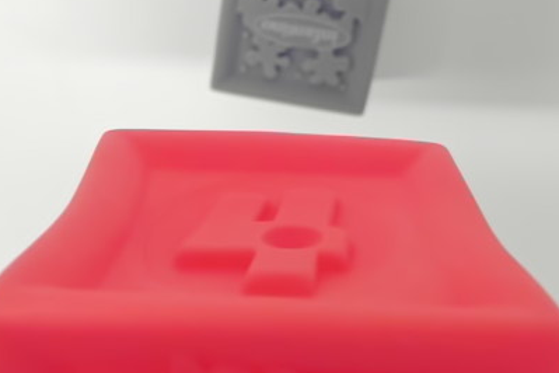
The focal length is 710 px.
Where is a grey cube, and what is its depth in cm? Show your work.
Pixel: (306, 2)
Endpoints: (223, 5), (380, 36)
Size in the image = √((380 − 223)² + (36 − 5)²) = 160 px
Actual size ≈ 5.4 cm
Distance = focal length × actual size / size in the image = 710 × 5.4 / 160 = 24.0 cm
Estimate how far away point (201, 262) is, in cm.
7.7
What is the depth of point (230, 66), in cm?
24.4
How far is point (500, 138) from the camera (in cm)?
29.9
